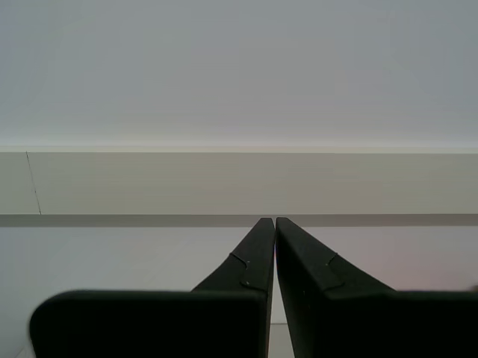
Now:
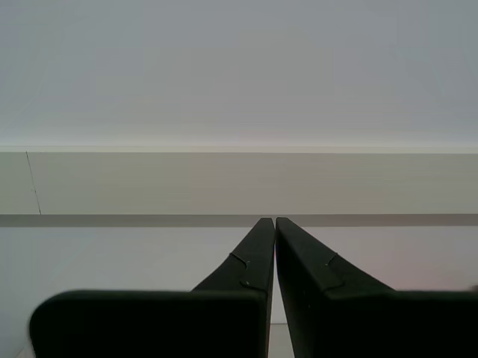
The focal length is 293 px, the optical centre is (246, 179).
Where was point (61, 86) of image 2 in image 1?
[61, 85]
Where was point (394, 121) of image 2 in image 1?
[396, 121]
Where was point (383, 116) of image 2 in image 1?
[385, 115]
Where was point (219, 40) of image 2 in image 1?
[220, 39]
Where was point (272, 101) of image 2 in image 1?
[273, 100]
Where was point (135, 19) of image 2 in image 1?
[135, 18]
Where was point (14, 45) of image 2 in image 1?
[13, 43]
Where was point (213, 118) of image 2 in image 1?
[214, 117]
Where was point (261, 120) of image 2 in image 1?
[261, 119]
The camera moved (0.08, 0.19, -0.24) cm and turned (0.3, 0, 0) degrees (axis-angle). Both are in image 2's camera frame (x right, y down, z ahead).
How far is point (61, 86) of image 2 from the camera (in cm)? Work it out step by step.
Match in image 1: (61, 85)
Lens distortion: small
With the camera's turn undone = (61, 85) rotated by (-0.3, 0, 0) degrees = (61, 87)
Shift in y = 87 − 86 = 1 px, too small to triangulate
Estimated depth ≈ 39.5 cm
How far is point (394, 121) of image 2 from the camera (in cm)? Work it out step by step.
Match in image 1: (396, 121)
Lens distortion: small
With the camera's turn undone = (396, 121) rotated by (-0.3, 0, 0) degrees = (396, 123)
Shift in x = 396 − 394 = 2 px, too small to triangulate
Estimated depth ≈ 42.2 cm
